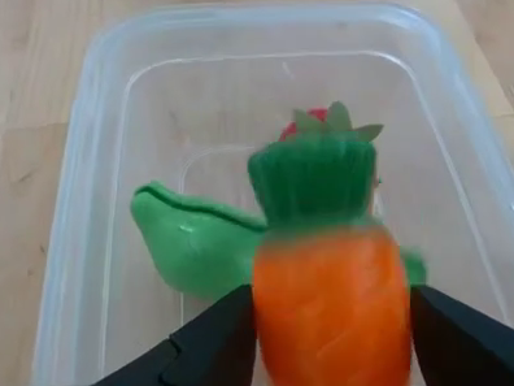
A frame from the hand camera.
If a detector's box slid from the orange carrot at (332, 328) onto the green pod at (186, 237) by mistake, did it slide left or right? -> left
To reach the orange carrot at (332, 328) starting at the green pod at (186, 237), which would be the wrong way to move in the image, left or right? -> left
